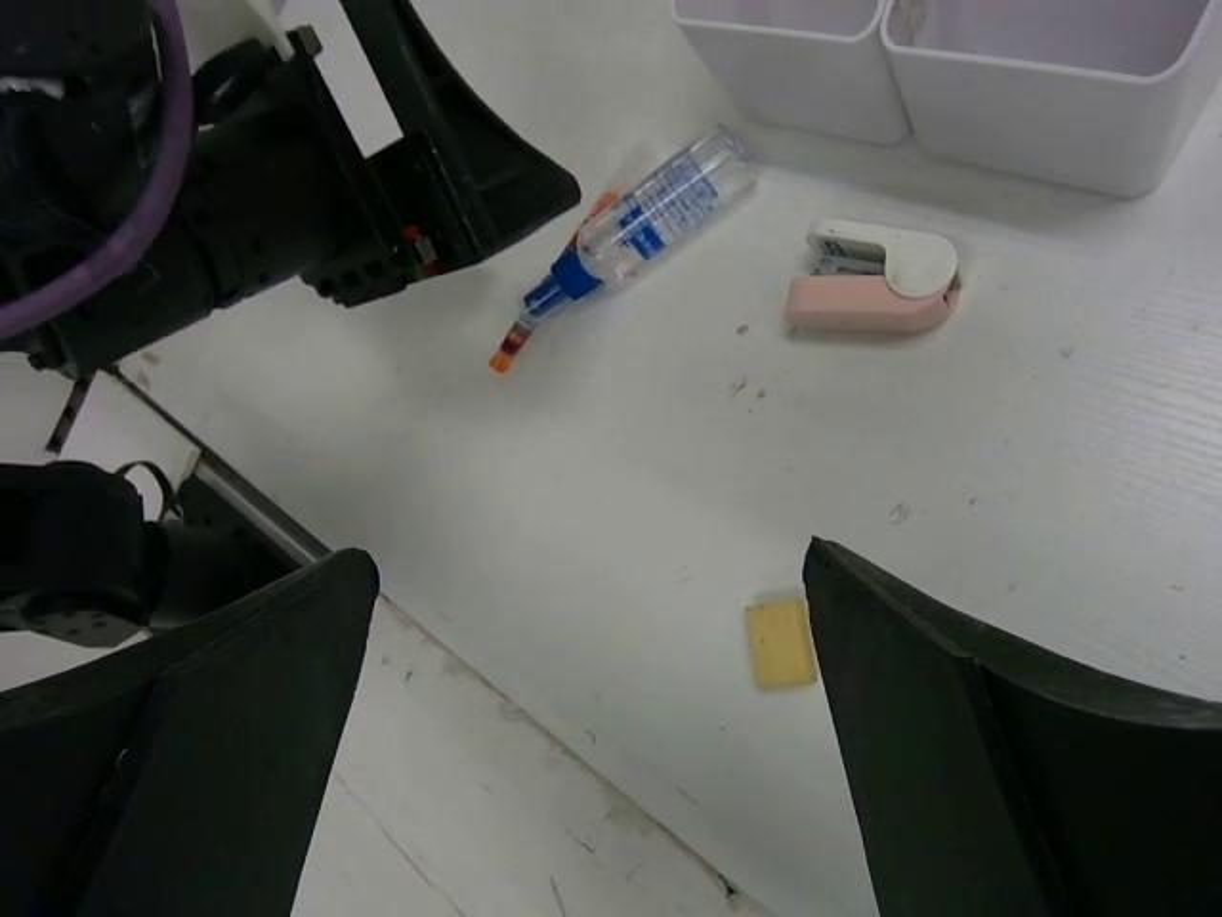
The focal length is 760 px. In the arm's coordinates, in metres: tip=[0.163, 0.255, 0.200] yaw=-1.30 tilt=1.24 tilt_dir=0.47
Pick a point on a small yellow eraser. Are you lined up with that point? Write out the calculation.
Small yellow eraser: pixel (778, 625)
Where the gripper would land, going straight down: (837, 631)
Gap right in the image ≈ -0.021 m
Gap up in the image ≈ 0.003 m
Image right, in the arm's axes = (cos(yaw), sin(yaw)) = (cos(-1.30), sin(-1.30)) = (0.267, -0.964)
Image up, in the arm's axes = (-sin(yaw), cos(yaw)) = (0.964, 0.267)
Move = gap right * image right + gap up * image up = -0.021 * (0.267, -0.964) + 0.003 * (0.964, 0.267) = (-0.003, 0.021) m
Target = tip + move = (0.163, 0.255) + (-0.003, 0.021) = (0.160, 0.276) m
Distance to move = sqrt((-0.003)^2 + 0.021^2) = 0.021 m
Lined up (within 0.02 m)? 0.021 >= 0.02, so no
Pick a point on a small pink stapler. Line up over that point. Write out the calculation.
Small pink stapler: pixel (884, 281)
Where the gripper would land, going straight down: (837, 631)
Gap right in the image ≈ 0.039 m
Gap up in the image ≈ 0.126 m
Image right, in the arm's axes = (cos(yaw), sin(yaw)) = (cos(-1.30), sin(-1.30)) = (0.267, -0.964)
Image up, in the arm's axes = (-sin(yaw), cos(yaw)) = (0.964, 0.267)
Move = gap right * image right + gap up * image up = 0.039 * (0.267, -0.964) + 0.126 * (0.964, 0.267) = (0.132, -0.004) m
Target = tip + move = (0.163, 0.255) + (0.132, -0.004) = (0.295, 0.251) m
Distance to move = sqrt(0.132^2 + (-0.004)^2) = 0.132 m
Lined up already (within 0.02 m)? 0.132 >= 0.02, so no
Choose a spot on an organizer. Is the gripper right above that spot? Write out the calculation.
Organizer: pixel (795, 62)
Where the gripper would land, going straight down: (837, 631)
Gap right in the image ≈ 0.024 m (measured in the arm's xy plane; from this camera angle, the point appears left of the landing spot)
Gap up in the image ≈ 0.213 m
Image right, in the arm's axes = (cos(yaw), sin(yaw)) = (cos(-1.30), sin(-1.30)) = (0.267, -0.964)
Image up, in the arm's axes = (-sin(yaw), cos(yaw)) = (0.964, 0.267)
Move = gap right * image right + gap up * image up = 0.024 * (0.267, -0.964) + 0.213 * (0.964, 0.267) = (0.212, 0.034) m
Target = tip + move = (0.163, 0.255) + (0.212, 0.034) = (0.375, 0.289) m
Distance to move = sqrt(0.212^2 + 0.034^2) = 0.215 m
Lined up (within 0.02 m)? 0.215 >= 0.02, so no
